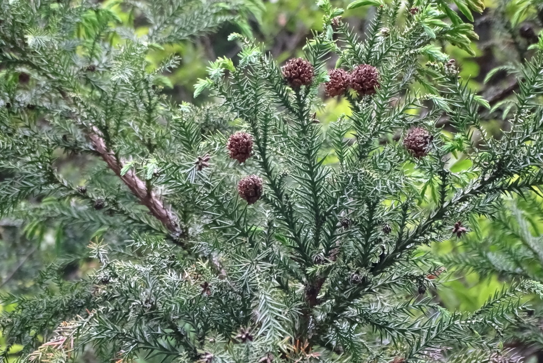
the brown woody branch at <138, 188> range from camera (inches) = 19
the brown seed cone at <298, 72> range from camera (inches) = 13
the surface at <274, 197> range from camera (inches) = 14
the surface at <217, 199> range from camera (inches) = 14
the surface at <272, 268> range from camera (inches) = 14
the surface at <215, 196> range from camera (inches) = 14
